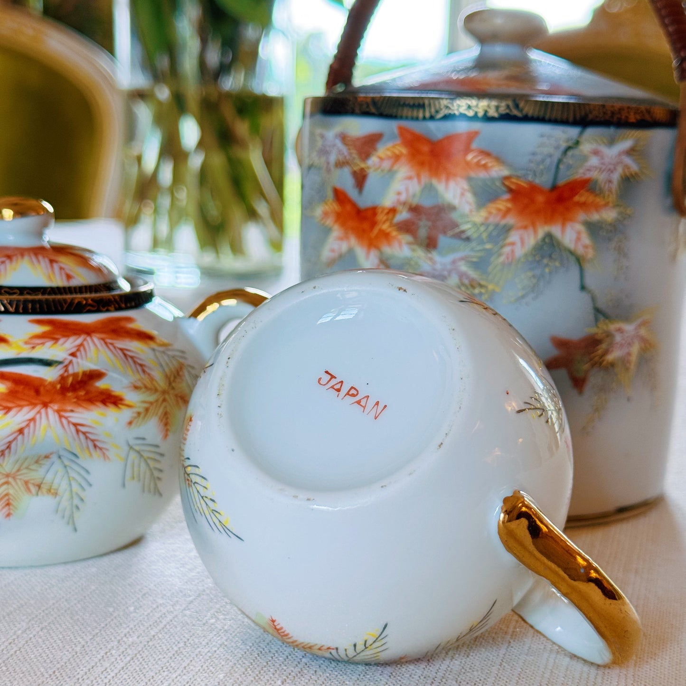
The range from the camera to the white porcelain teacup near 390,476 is 26.5 centimeters.
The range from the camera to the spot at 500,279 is 34.1 centimeters.
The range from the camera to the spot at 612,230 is 34.3 centimeters.
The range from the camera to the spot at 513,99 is 33.1 centimeters.
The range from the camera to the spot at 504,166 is 33.4 centimeters.
